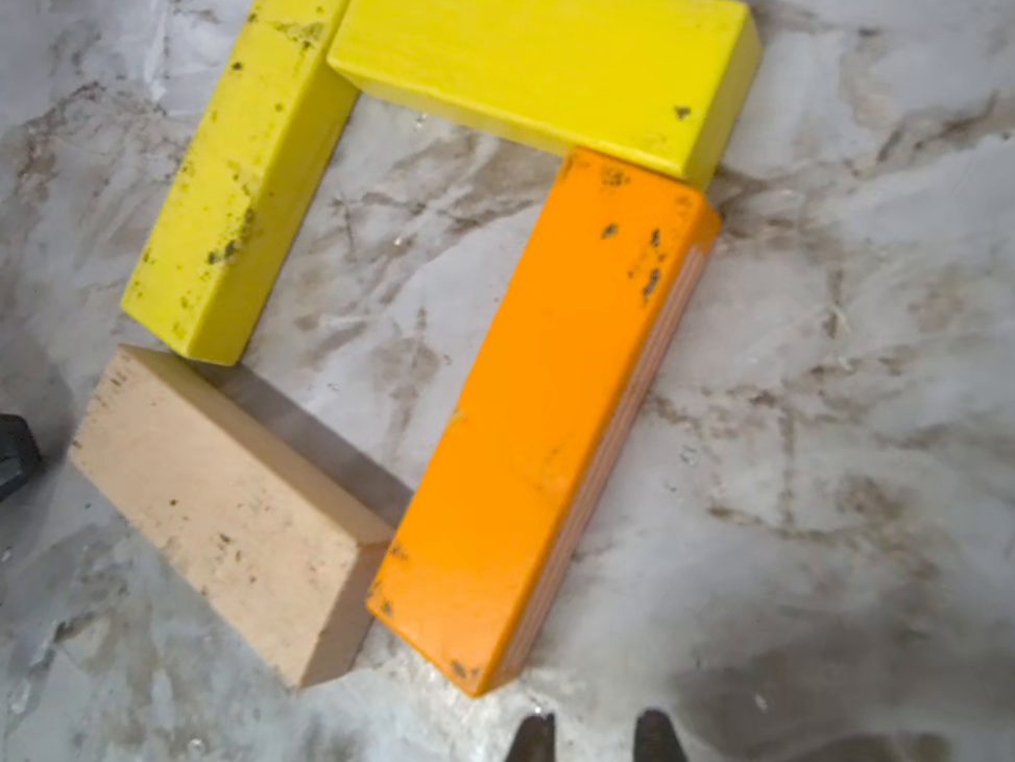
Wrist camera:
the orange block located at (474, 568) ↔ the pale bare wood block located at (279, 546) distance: 1.8in
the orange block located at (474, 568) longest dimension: 3.4in
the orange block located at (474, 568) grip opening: 1.2in
